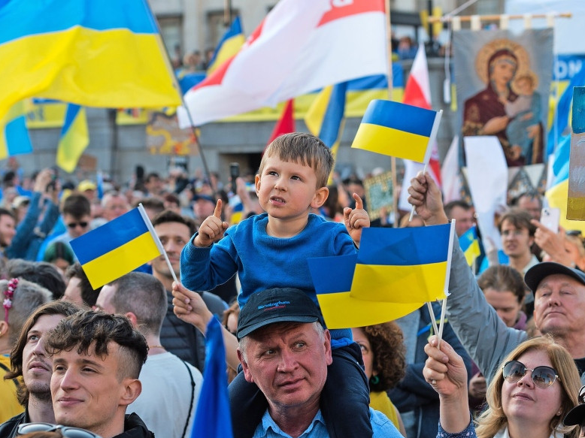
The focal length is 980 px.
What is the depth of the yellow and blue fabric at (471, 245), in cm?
797.3
